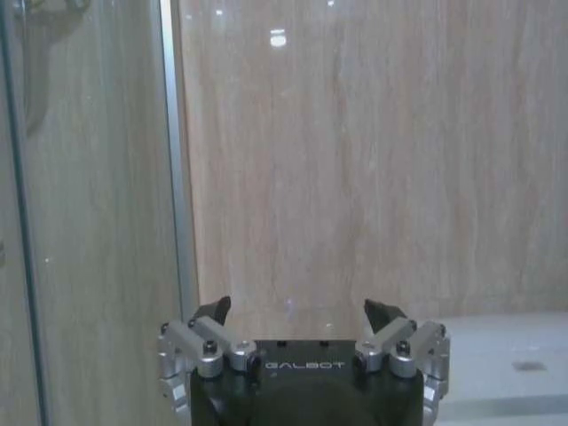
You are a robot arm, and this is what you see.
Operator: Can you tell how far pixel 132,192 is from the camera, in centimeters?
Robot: 65.6 cm
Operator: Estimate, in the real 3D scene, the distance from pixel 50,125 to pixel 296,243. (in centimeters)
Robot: 59.5 cm
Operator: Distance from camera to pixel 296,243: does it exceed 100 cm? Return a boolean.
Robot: false
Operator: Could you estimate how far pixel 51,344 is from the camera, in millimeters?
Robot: 650 mm
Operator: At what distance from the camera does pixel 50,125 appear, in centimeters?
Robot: 64.6 cm
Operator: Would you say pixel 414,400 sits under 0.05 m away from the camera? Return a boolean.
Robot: false
